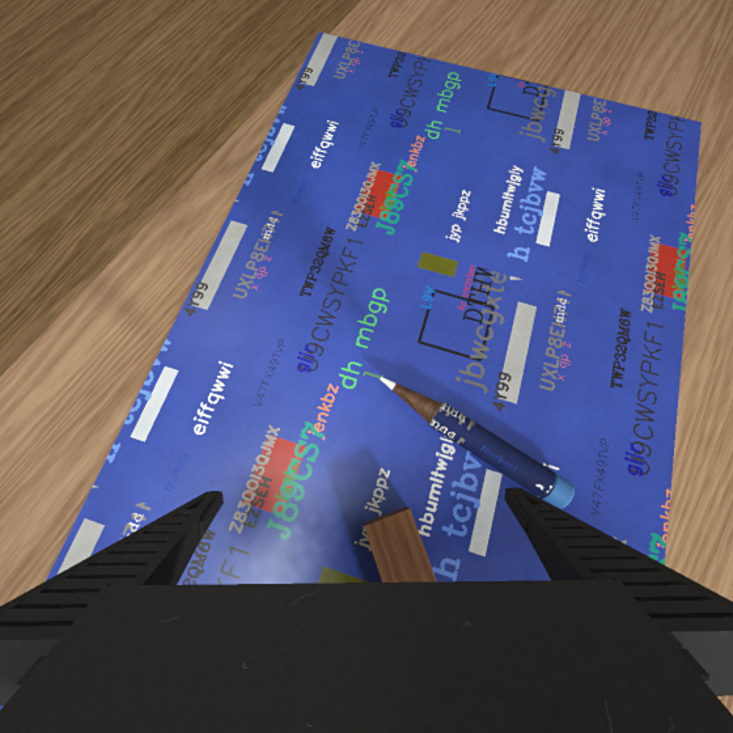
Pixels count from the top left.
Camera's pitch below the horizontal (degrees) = 73
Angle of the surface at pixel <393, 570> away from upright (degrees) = 90
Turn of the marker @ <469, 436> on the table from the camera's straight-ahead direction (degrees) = 58
